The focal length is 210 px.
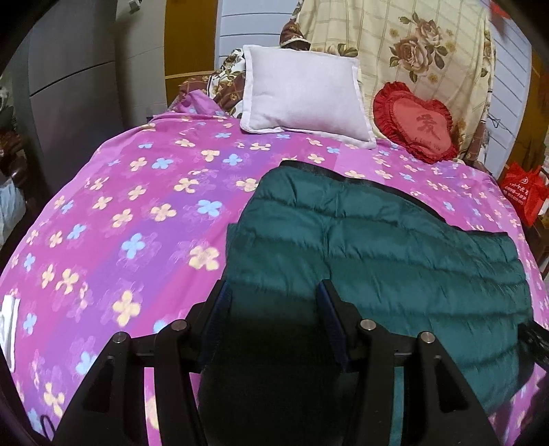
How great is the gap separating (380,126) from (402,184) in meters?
0.443

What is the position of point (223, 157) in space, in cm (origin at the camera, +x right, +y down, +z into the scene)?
(-10.4, -14.4, 39.7)

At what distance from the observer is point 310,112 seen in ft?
1.675

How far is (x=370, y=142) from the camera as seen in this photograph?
0.575 meters

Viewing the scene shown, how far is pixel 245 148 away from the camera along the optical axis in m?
0.434

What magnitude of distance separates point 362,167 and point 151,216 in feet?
1.402

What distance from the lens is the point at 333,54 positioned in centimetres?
54.9

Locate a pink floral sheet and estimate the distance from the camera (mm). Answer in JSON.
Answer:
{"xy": [137, 206], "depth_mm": 284}

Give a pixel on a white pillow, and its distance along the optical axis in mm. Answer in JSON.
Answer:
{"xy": [305, 93], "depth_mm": 501}

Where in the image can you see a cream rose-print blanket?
(412,45)

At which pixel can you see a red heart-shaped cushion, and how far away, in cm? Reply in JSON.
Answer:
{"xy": [417, 122], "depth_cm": 62.3}

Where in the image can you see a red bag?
(523,192)

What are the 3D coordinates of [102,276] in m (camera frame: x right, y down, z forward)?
(-0.215, 0.058, 0.193)

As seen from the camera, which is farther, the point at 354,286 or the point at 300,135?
the point at 300,135

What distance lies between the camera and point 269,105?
50.2 cm

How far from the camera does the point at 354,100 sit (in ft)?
1.778

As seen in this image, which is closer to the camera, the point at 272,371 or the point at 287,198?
the point at 272,371

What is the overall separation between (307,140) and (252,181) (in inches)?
9.38

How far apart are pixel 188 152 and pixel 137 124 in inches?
48.76

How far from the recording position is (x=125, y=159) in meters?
0.360

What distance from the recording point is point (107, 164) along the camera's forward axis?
0.353m

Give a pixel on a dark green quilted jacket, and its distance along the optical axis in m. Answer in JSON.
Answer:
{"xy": [395, 247], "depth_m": 0.151}

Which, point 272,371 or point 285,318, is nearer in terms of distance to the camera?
point 272,371
